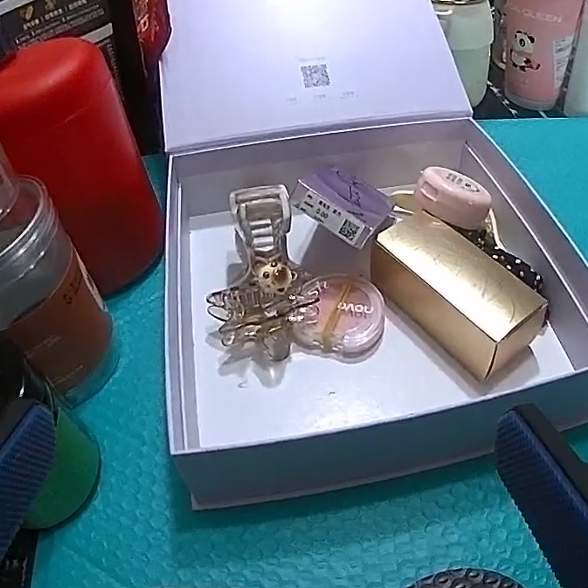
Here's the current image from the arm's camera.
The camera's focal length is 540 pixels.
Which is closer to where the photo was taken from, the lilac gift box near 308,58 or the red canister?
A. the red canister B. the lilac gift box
A. the red canister

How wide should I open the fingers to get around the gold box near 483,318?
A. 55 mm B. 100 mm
A. 55 mm

